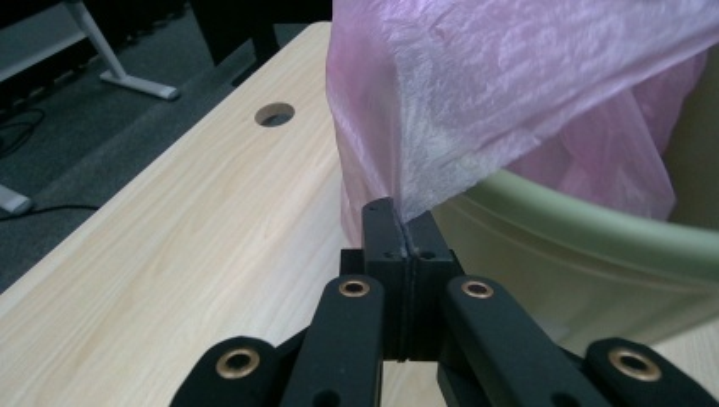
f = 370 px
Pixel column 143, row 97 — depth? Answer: Roughly 175.8 centimeters.
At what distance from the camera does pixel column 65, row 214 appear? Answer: 131.1 centimeters, roughly.
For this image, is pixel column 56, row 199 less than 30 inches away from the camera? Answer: no
